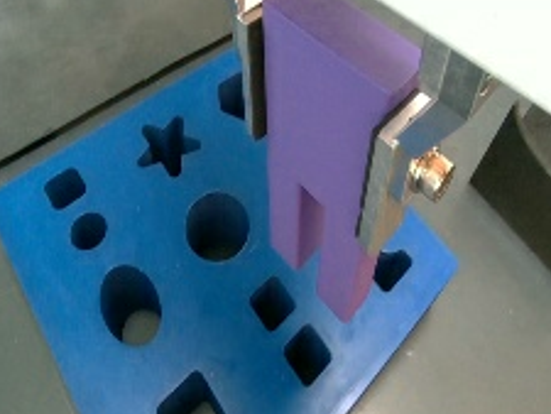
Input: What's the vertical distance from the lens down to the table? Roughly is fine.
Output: 27 cm
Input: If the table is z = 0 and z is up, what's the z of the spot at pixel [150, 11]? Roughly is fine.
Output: 4 cm
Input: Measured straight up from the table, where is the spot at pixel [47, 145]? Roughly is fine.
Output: 0 cm
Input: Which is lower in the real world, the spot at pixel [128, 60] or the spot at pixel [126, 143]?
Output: the spot at pixel [128, 60]
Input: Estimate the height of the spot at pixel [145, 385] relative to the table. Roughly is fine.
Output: 5 cm
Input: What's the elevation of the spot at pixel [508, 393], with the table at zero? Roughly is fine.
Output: 0 cm
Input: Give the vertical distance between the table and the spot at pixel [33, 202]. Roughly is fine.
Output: 5 cm
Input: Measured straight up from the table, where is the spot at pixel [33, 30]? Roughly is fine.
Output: 5 cm
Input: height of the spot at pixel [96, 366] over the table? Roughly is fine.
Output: 5 cm
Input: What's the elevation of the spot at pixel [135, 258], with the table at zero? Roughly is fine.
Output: 5 cm
